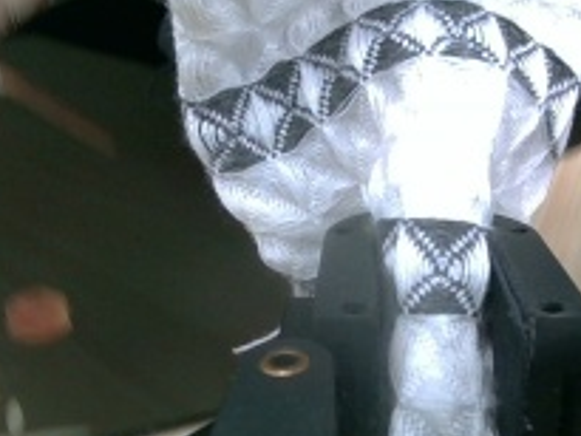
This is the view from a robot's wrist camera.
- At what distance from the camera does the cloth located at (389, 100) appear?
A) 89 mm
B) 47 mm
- A
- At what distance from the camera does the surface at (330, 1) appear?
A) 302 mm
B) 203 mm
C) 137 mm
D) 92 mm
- D
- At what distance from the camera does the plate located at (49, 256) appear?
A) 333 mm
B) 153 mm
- B
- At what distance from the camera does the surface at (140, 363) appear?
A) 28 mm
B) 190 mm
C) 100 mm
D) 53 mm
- B
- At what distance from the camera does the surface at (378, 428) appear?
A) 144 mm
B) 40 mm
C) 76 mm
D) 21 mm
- C
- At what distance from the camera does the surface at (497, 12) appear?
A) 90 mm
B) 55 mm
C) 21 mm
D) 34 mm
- A
